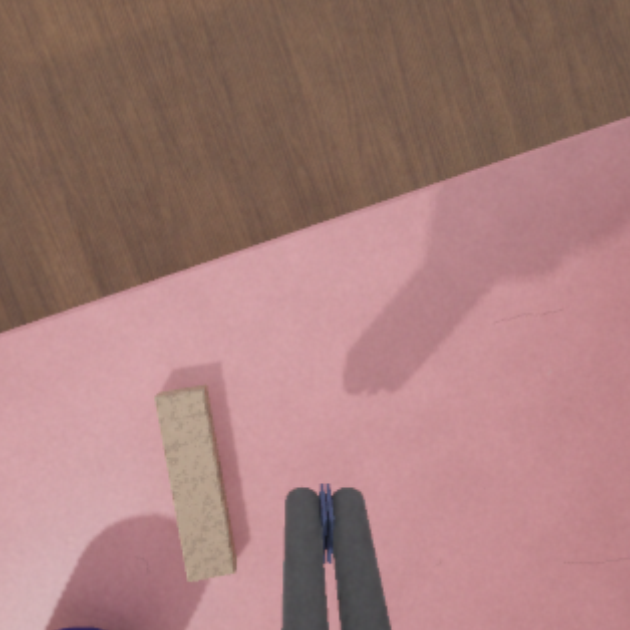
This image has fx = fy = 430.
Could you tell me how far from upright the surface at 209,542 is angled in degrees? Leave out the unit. 90
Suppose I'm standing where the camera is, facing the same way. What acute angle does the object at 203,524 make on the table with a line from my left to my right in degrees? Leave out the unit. 81
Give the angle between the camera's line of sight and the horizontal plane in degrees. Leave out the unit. 83
